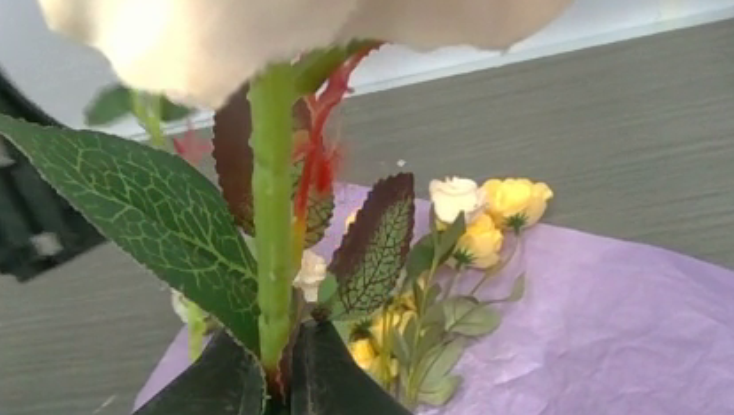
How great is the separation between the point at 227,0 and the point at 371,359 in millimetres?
553

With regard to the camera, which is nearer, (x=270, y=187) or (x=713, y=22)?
(x=270, y=187)

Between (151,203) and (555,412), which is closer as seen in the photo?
(151,203)

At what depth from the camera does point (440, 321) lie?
0.598m

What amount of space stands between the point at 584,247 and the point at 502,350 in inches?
4.43

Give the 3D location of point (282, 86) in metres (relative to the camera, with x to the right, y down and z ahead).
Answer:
(-0.009, -0.013, 0.083)

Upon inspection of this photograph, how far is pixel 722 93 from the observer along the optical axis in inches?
27.81

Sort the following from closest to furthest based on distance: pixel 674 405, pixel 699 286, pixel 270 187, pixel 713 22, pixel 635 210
pixel 270 187 → pixel 674 405 → pixel 699 286 → pixel 635 210 → pixel 713 22

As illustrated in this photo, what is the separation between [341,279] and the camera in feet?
0.416

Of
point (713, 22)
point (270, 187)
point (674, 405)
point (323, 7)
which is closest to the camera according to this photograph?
point (323, 7)

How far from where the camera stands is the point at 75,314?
2.418 ft

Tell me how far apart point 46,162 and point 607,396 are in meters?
0.521

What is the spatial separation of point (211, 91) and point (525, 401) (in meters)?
0.545

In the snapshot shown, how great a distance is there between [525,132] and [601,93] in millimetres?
80

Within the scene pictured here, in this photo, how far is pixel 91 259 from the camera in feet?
2.547

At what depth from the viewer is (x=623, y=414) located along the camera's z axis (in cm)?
54.9

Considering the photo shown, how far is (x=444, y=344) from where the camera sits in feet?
1.970

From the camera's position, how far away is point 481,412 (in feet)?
1.896

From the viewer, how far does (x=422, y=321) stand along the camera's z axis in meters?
0.598

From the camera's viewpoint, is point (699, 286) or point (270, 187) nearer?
point (270, 187)

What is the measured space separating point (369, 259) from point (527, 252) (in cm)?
54.2

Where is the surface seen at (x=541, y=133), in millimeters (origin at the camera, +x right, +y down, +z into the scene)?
(159, -67, 728)

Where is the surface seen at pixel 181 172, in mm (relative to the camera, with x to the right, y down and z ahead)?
(-26, -5, 104)
